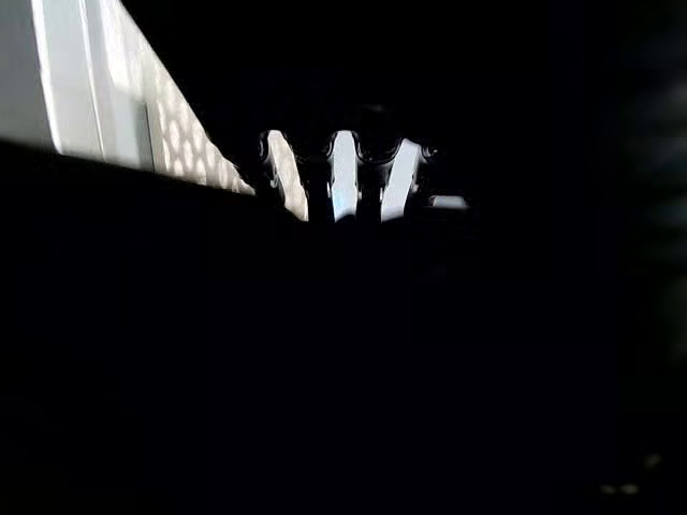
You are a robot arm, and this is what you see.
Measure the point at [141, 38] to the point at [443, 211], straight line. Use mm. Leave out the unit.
266
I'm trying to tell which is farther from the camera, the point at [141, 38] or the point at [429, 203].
point at [141, 38]
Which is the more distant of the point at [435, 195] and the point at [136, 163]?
point at [136, 163]
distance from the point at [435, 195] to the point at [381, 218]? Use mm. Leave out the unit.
18
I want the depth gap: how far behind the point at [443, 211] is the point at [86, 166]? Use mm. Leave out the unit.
24
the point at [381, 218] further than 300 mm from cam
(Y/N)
N
